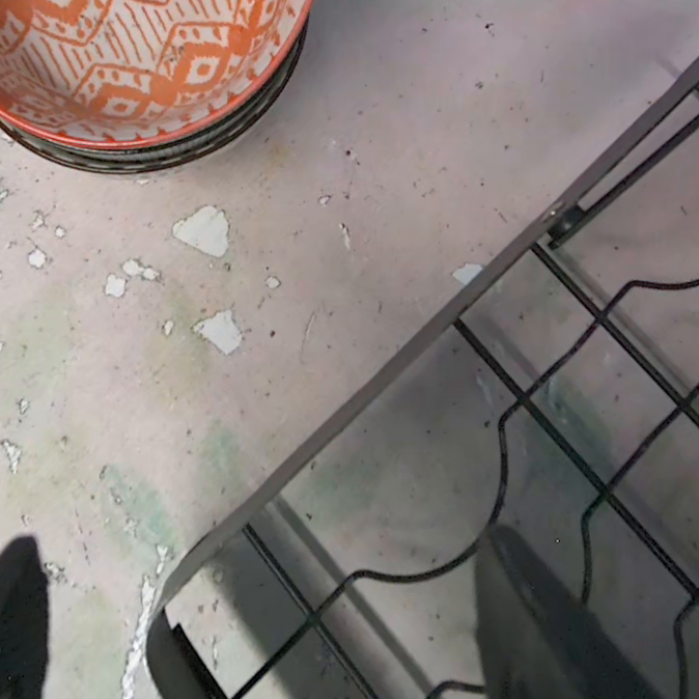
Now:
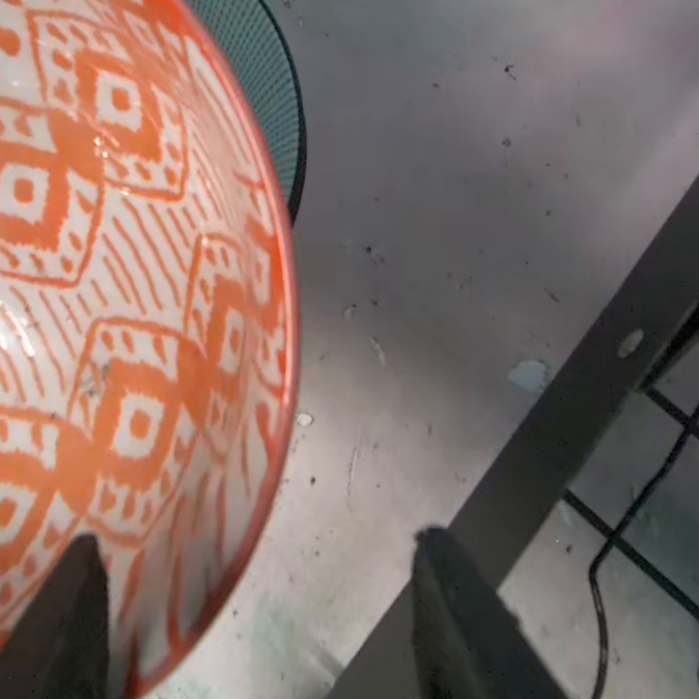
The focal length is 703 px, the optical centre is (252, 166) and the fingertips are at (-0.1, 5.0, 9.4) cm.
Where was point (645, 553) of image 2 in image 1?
[548, 415]
